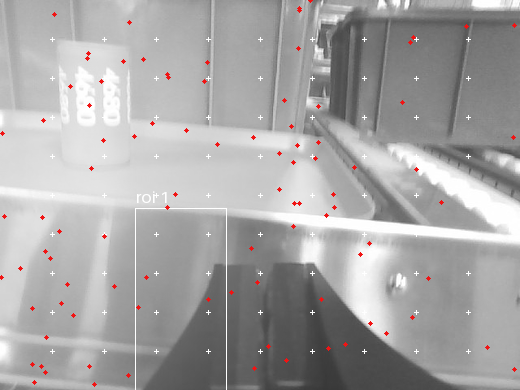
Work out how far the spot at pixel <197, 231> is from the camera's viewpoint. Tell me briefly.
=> Looks like 18.1cm.
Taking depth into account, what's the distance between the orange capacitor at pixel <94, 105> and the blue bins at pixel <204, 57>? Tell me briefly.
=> roughly 16.6cm
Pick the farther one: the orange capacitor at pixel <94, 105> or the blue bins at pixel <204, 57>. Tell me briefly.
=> Probably the blue bins.
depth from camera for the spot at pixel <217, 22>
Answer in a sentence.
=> The camera is 39.5cm from the spot at pixel <217, 22>.
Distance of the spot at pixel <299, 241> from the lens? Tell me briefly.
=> Maybe 18.2cm.
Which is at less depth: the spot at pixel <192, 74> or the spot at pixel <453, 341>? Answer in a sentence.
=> The spot at pixel <453, 341> is in front.
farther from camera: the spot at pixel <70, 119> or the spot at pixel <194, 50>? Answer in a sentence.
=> The more distant is the spot at pixel <194, 50>.
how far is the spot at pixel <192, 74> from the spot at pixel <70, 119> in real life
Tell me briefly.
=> Roughly 16.7cm in a straight line.
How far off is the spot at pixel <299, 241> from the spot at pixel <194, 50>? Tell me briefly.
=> Roughly 28.8cm.
